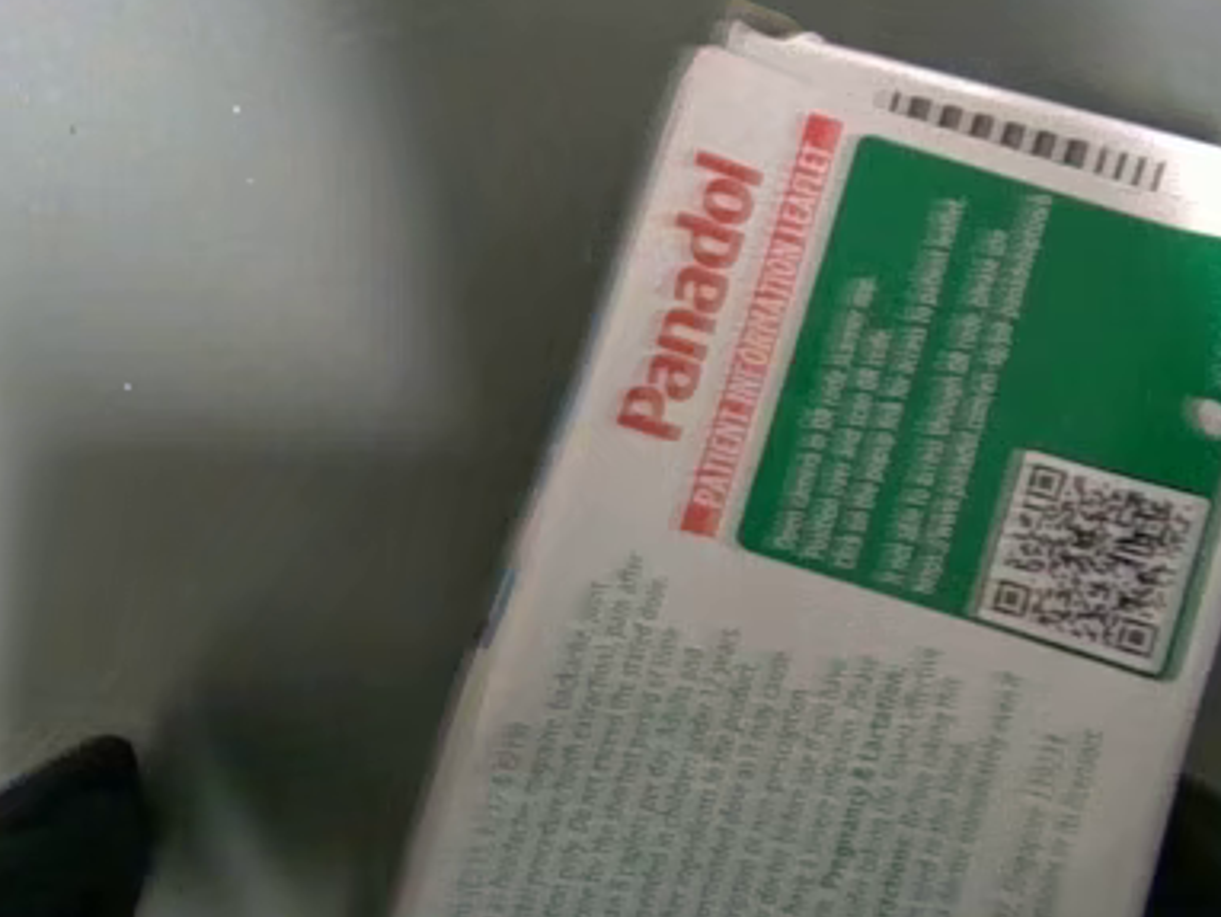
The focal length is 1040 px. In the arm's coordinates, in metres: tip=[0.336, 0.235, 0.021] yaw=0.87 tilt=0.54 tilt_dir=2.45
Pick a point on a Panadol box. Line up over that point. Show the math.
Panadol box: pixel (848, 589)
Going straight down, the gripper lands at: (590, 797)
Gap right in the picture ≈ 0.019 m
Gap up in the picture ≈ 0.020 m
Picture right, in the arm's axes = (cos(yaw), sin(yaw)) = (cos(0.87), sin(0.87)) = (0.645, 0.764)
Picture up, in the arm's axes = (-sin(yaw), cos(yaw)) = (-0.764, 0.645)
Move = gap right × picture right + gap up × picture up = 0.019 × (0.645, 0.764) + 0.020 × (-0.764, 0.645) = (-0.003, 0.027) m
Goal = tip + move = (0.336, 0.235) + (-0.003, 0.027) = (0.333, 0.262) m
Distance to move = √((-0.003)² + 0.027²) = 0.027 m
Lined up before moving (within 0.02 m)? 0.027 ≥ 0.02, so no
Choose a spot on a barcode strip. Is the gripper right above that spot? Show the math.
Barcode strip: pixel (1024, 145)
Going straight down, the gripper lands at: (590, 797)
Gap right in the picture ≈ 0.031 m
Gap up in the picture ≈ 0.053 m
Picture right, in the arm's axes = (cos(yaw), sin(yaw)) = (cos(0.87), sin(0.87)) = (0.645, 0.764)
Picture up, in the arm's axes = (-sin(yaw), cos(yaw)) = (-0.764, 0.645)
Move = gap right × picture right + gap up × picture up = 0.031 × (0.645, 0.764) + 0.053 × (-0.764, 0.645) = (-0.020, 0.058) m
Goal = tip + move = (0.336, 0.235) + (-0.020, 0.058) = (0.316, 0.293) m
Distance to move = √((-0.020)² + 0.058²) = 0.061 m
Lined up (within 0.02 m)? 0.061 ≥ 0.02, so no
